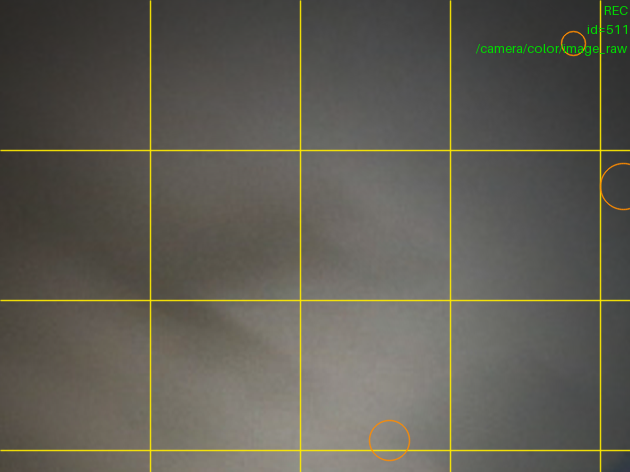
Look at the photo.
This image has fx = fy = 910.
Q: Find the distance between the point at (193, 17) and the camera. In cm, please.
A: Roughly 45.8 centimeters from the viewpoint.
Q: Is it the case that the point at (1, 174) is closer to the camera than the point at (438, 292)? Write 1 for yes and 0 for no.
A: 1
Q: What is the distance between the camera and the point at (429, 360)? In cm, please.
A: 64.6 centimeters or so.
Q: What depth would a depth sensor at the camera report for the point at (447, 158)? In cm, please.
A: Roughly 56.1 centimeters from the viewpoint.
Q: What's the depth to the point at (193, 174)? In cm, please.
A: Roughly 50.7 centimeters.
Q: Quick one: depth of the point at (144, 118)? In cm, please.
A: 47.8 centimeters, roughly.
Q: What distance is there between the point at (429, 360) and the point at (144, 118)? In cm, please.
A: Estimated: 28.0 centimeters.
